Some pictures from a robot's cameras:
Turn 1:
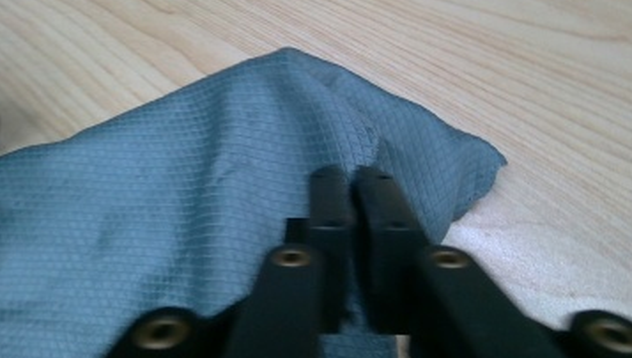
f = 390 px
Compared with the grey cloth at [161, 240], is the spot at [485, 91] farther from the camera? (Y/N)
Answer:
Y
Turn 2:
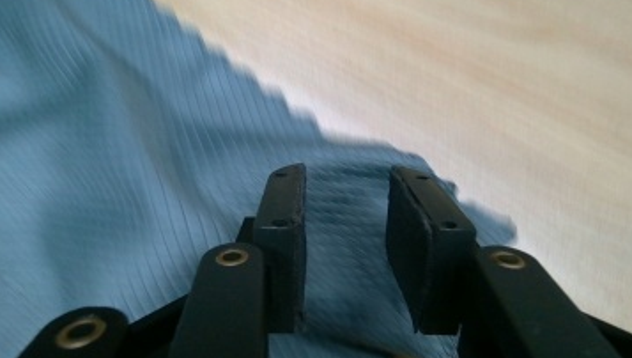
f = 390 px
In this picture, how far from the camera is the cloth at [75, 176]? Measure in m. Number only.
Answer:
0.101
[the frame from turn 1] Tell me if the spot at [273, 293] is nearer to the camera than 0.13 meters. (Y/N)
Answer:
Y
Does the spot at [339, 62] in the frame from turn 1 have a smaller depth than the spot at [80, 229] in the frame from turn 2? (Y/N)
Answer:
N
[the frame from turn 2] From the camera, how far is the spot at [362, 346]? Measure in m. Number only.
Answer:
0.090
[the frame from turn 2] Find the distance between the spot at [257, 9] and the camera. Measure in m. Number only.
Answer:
0.148
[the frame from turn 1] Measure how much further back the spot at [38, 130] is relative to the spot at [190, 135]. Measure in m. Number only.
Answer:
0.027
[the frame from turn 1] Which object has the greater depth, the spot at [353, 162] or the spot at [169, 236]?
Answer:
spot at [169, 236]
